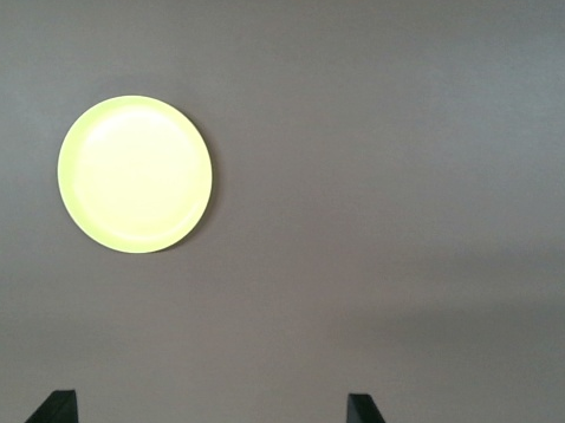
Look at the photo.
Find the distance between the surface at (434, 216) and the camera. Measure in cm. 56.1 cm
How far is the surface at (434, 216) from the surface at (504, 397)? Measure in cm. 24.9 cm
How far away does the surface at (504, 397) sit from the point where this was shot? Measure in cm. 58.2 cm
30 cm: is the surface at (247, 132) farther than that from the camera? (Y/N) Y
